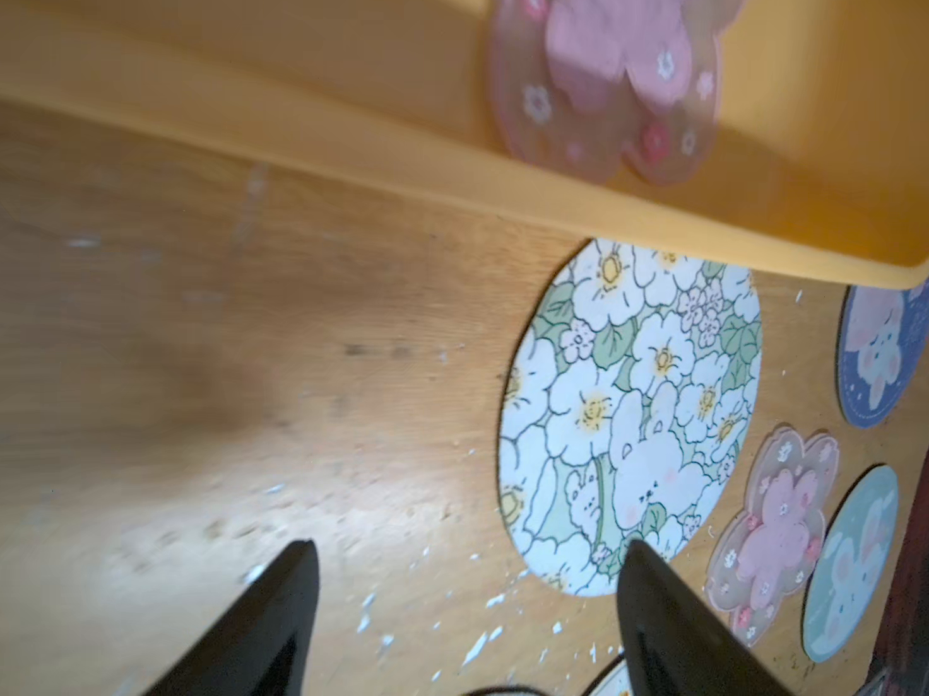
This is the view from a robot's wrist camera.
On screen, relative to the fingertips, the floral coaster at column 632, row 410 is higher.
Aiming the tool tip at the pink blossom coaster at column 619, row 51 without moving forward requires 0.060m to the right and 0.099m up.
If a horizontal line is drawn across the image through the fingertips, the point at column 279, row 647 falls below it.
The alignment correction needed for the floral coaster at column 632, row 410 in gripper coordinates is 0.086m to the right and 0.038m down.
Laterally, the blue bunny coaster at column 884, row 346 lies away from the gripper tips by 0.346m to the right.
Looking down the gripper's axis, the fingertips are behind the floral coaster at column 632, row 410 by 0.096m.
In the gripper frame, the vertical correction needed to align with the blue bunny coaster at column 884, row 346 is 0.083m down.
